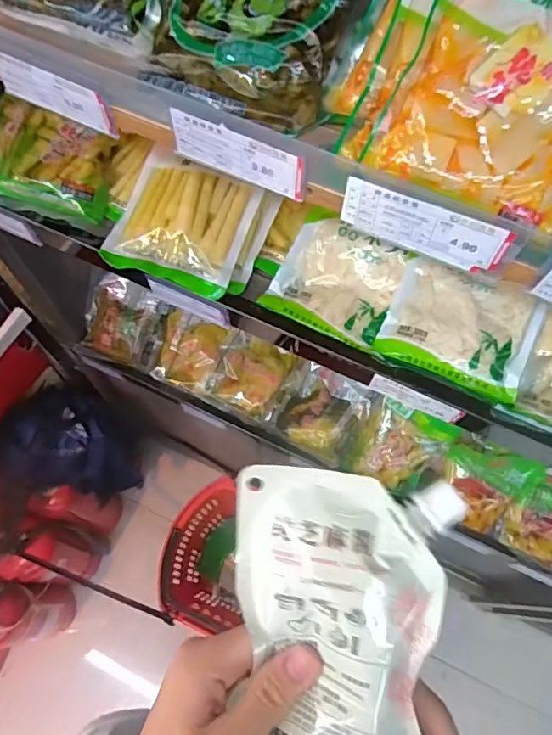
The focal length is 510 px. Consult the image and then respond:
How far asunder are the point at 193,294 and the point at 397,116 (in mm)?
308

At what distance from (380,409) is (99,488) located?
660 millimetres

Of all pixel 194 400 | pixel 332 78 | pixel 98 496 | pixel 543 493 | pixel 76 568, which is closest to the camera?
pixel 332 78

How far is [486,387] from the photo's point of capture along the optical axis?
1.686ft

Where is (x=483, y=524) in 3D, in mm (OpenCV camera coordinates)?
(370, 279, 915)

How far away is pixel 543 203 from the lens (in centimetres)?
31.1

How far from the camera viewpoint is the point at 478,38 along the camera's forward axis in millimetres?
293

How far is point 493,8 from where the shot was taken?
28.9 cm

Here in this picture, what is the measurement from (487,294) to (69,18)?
1.459ft

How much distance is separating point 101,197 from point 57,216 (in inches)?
2.17

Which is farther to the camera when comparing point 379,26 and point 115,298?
point 115,298

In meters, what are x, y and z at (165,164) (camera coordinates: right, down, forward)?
(-0.130, -0.238, 0.602)

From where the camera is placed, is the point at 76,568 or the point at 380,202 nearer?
the point at 380,202

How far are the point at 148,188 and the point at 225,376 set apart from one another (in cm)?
48.1

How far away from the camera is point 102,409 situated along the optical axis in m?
1.19

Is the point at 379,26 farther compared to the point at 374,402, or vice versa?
the point at 374,402

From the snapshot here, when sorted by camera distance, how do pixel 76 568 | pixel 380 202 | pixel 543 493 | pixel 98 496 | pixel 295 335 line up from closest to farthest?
pixel 380 202, pixel 295 335, pixel 543 493, pixel 98 496, pixel 76 568

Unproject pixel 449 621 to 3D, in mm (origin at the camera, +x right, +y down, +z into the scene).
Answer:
(522, 764, 1543)

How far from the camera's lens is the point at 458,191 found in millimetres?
316

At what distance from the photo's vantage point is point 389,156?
320 mm

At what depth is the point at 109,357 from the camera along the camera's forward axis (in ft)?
3.62

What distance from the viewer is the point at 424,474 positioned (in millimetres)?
927

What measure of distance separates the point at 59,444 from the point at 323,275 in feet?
2.54
